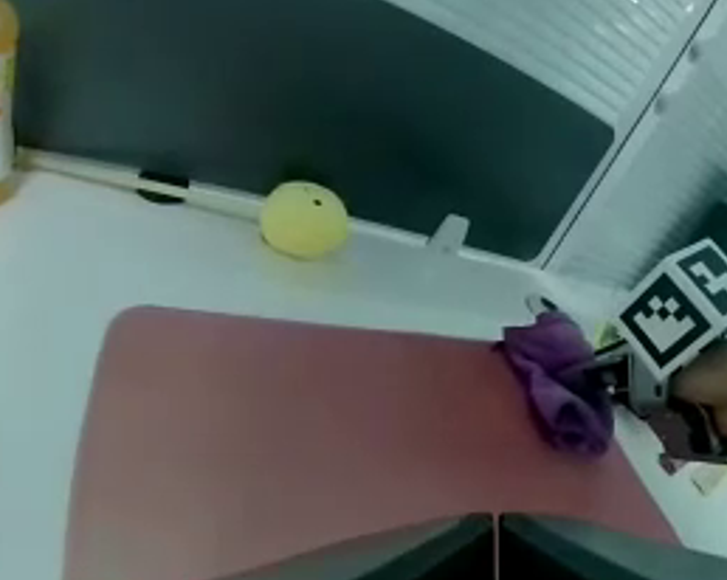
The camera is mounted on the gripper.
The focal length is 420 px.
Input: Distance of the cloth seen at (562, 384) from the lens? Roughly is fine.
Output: Approx. 37cm
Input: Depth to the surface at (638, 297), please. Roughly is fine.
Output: Approx. 25cm
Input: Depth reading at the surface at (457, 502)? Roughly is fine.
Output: Approx. 27cm
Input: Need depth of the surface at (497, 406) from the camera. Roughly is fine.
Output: Approx. 36cm
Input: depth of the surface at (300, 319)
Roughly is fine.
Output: Approx. 38cm
